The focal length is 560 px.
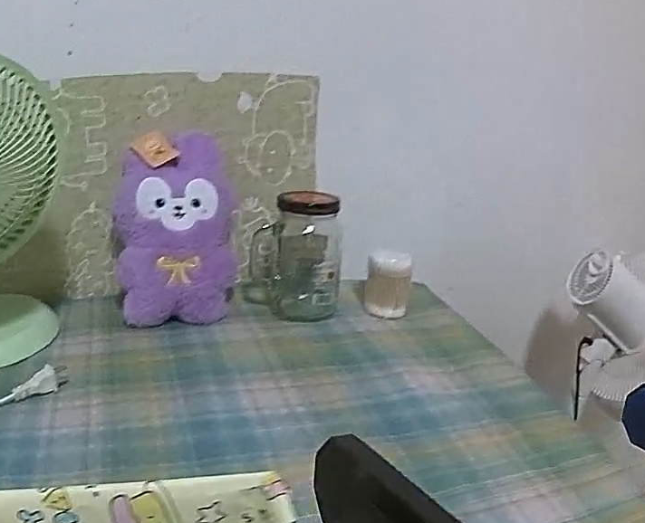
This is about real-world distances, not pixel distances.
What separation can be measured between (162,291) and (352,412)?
249 mm

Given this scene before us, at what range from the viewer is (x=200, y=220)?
0.60 meters

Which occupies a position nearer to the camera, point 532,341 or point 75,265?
point 75,265

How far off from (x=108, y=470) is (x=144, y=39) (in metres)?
0.49

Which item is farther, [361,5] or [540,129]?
[540,129]

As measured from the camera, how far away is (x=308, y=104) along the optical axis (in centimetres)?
69.7

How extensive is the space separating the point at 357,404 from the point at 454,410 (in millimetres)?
93

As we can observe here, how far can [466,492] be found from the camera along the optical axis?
0.39 meters

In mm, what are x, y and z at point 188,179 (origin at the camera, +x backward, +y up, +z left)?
(-614, 95, 146)

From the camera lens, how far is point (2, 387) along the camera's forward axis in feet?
1.48

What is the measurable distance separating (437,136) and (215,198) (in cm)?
33.8

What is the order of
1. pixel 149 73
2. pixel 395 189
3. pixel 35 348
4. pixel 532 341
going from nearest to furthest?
pixel 35 348 < pixel 149 73 < pixel 395 189 < pixel 532 341

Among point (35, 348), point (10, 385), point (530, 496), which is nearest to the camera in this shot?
point (530, 496)

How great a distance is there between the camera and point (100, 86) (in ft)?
1.97

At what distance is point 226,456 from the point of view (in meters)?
0.40

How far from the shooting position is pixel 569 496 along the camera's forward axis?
39.2cm

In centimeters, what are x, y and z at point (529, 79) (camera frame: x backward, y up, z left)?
(-79.3, 28.9, -32.8)

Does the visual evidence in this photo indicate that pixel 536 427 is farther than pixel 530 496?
Yes

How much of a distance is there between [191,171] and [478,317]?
52.3 cm

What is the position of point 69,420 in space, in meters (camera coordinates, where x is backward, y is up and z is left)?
(-0.418, -0.131, 0.210)

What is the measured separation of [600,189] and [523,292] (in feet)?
0.79

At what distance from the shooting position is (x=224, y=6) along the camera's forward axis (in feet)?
2.05

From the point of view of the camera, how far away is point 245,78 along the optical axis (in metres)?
0.66
